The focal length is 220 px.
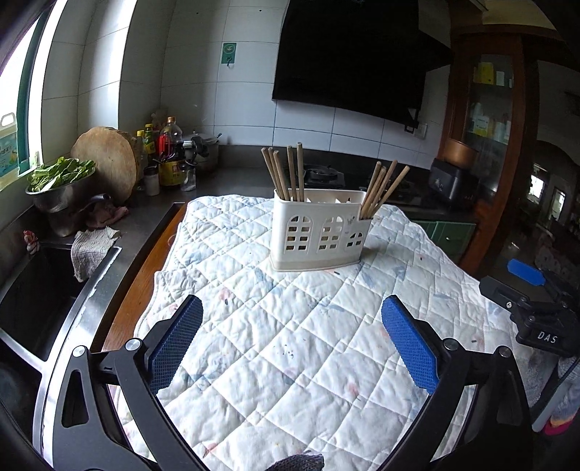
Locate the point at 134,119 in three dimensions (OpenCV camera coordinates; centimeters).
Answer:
(-67.8, -49.4, 68.4)

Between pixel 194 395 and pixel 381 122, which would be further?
pixel 381 122

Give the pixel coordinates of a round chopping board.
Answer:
[105, 163]

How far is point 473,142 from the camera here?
101.9 cm

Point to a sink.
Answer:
[32, 300]

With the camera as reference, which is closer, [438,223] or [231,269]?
[231,269]

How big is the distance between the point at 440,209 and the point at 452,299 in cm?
77.4

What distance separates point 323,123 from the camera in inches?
44.38

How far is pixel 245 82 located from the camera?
0.950 m

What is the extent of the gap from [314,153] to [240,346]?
111.5 centimetres

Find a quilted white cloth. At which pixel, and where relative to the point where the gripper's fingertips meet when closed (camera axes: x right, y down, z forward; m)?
[290, 344], offset (-0.003, 0.116, 0.151)

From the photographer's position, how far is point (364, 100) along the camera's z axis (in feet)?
3.338

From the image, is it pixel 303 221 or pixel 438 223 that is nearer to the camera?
pixel 303 221

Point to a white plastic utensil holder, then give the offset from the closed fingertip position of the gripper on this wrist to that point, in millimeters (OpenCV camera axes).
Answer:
(319, 236), offset (48, -32, 265)

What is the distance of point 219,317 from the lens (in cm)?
30.6

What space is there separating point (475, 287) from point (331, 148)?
1.054 meters

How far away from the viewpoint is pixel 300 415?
0.629 feet

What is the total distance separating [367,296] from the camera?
0.378m

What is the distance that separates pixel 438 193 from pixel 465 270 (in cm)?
53.2

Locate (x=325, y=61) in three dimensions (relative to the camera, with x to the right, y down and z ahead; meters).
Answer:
(0.167, -0.871, 0.872)

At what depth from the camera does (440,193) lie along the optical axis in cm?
104.4
